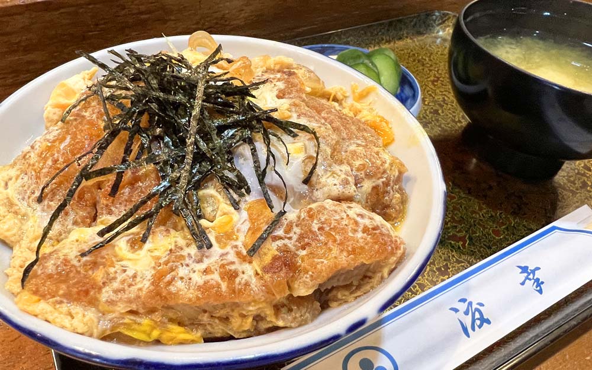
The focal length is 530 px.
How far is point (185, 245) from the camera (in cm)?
15.5
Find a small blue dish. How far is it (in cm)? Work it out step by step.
Pixel: (407, 78)
Edges: (302, 46), (421, 99)
Size in pixels = √((421 - 302)² + (99 - 46)²) = 130 px
True size ≈ 7.0 cm
Distance = focal length × true size / size in pixels = 530 × 7.0 / 130 = 28.5 cm
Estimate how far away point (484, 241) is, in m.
0.227
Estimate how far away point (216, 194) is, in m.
0.167
